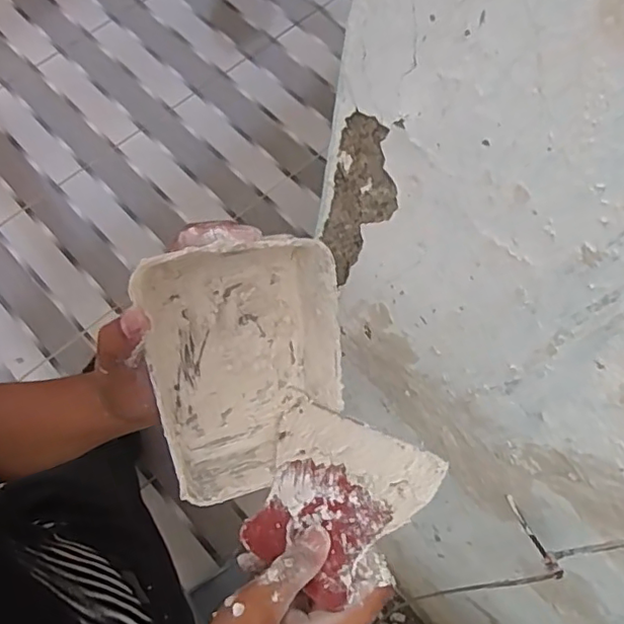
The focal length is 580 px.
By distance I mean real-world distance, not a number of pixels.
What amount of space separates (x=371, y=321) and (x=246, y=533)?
0.672ft

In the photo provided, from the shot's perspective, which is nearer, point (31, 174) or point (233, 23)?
point (31, 174)

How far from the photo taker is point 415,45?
0.915 ft

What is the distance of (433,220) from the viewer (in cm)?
34.8

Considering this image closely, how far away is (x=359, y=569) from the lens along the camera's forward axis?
0.318 meters

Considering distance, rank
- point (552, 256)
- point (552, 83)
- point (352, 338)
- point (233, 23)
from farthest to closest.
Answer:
point (233, 23) > point (352, 338) > point (552, 256) > point (552, 83)

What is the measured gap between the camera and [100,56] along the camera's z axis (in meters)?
1.948

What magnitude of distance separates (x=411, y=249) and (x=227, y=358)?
13.6 centimetres

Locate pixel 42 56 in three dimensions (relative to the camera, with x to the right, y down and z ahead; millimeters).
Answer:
(-909, -851, 1968)

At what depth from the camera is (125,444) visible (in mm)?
1301

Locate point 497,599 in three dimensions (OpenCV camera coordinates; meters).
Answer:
(0.235, 0.366, 0.726)

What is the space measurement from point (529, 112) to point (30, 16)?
2.291 m

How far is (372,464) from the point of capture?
346mm

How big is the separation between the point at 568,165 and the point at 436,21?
82mm

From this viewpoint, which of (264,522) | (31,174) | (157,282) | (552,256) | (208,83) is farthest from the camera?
(208,83)

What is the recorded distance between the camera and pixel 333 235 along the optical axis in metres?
0.448

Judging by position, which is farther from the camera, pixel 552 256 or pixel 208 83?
pixel 208 83

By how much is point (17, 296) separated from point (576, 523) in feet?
4.939

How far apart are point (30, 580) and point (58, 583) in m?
0.020

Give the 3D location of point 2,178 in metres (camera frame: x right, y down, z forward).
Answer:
(-0.932, -0.398, 1.715)

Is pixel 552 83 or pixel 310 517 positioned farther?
pixel 310 517

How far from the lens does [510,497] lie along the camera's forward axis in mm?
503

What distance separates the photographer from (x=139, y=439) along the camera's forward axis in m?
1.315
